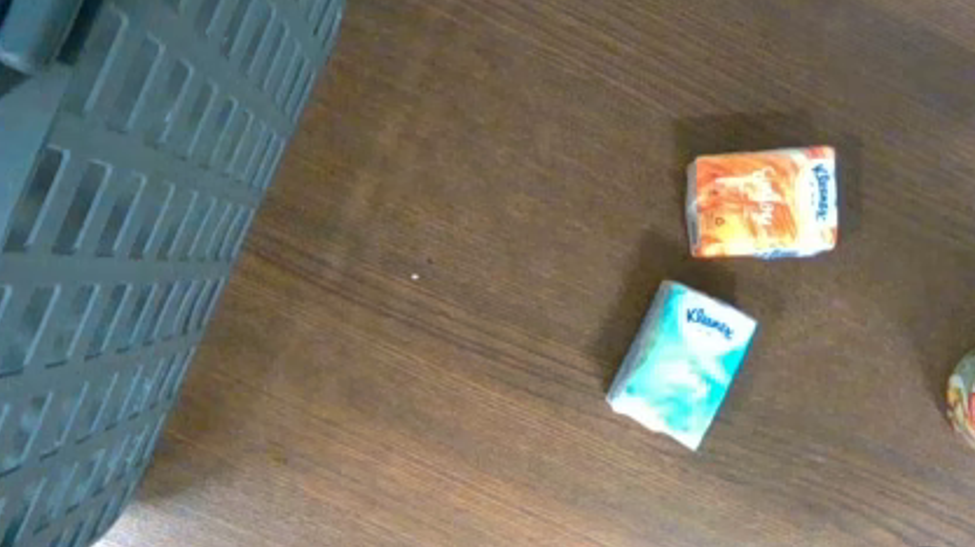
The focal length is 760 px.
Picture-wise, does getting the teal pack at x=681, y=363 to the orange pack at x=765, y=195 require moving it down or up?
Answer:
up
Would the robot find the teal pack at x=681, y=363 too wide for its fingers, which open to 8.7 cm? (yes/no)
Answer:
no
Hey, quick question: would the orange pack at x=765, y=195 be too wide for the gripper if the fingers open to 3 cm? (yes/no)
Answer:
yes
